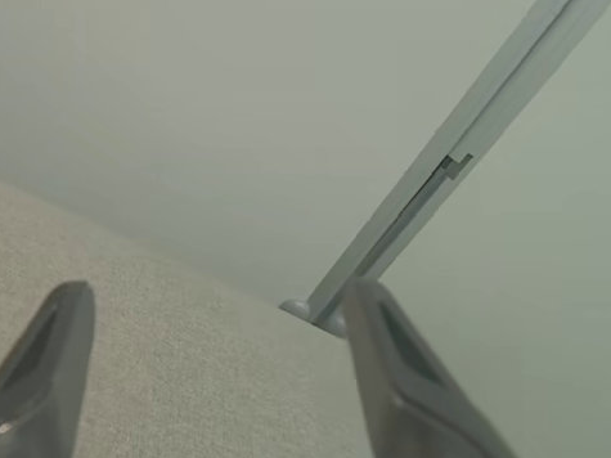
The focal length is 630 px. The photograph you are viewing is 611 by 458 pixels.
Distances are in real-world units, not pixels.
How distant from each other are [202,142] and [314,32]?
0.542 feet

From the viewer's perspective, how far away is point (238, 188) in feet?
2.392

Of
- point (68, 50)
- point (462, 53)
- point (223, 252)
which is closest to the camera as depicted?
point (68, 50)

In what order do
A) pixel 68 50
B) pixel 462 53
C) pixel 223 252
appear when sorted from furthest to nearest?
1. pixel 223 252
2. pixel 462 53
3. pixel 68 50

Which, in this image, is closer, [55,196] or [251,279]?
[55,196]

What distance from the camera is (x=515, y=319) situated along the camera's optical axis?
2.874ft

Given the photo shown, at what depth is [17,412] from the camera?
0.073m

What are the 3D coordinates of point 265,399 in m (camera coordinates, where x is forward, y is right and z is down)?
(0.366, -0.023, 0.100)

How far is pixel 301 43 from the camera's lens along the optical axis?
664 mm

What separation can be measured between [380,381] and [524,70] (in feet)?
2.300

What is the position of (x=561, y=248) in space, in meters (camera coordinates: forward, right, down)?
(0.829, 0.319, 0.026)

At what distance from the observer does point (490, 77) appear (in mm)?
712

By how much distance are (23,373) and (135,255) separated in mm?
363

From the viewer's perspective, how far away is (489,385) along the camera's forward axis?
3.030 feet

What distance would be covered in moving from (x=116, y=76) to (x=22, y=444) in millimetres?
630

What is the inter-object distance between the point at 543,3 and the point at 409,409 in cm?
69.4

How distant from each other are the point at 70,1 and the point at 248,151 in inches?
9.44

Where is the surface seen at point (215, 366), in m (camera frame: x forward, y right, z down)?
(0.364, -0.053, 0.080)

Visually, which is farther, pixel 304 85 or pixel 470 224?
pixel 470 224

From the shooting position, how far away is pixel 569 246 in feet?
2.718

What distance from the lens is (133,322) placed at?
1.168ft

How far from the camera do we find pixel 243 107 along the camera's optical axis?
686 mm

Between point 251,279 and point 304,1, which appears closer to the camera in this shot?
point 304,1
